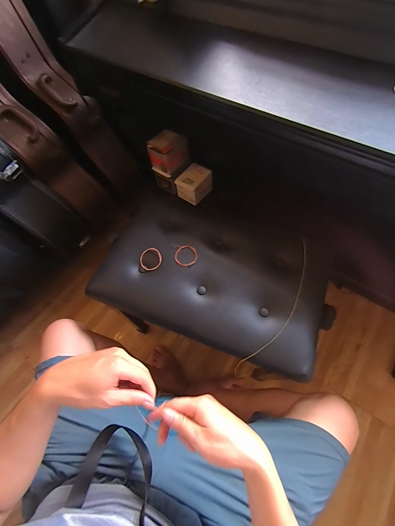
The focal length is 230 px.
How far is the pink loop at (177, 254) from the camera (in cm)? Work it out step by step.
Endpoints: (174, 256), (197, 256)
Physical span ≈ 5.8 cm
Span in pixels = 197 − 174 = 23 px
Distance = focal length × physical span ÷ span in pixels = 230 × 5.8 ÷ 23 = 58.0 cm
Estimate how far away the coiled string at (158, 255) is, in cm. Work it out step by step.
Endpoints: (150, 247), (150, 271)
Physical span ≈ 5.9 cm
Span in pixels = 271 − 247 = 24 px
Distance = focal length × physical span ÷ span in pixels = 230 × 5.9 ÷ 24 = 56.5 cm
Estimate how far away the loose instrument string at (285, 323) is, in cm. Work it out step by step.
Endpoints: (305, 241), (235, 376)
Physical span ≈ 32.8 cm
Span in pixels = √((305 − 235)² + (376 − 241)²) = 152 px
Distance = focal length × physical span ÷ span in pixels = 230 × 32.8 ÷ 152 = 49.6 cm
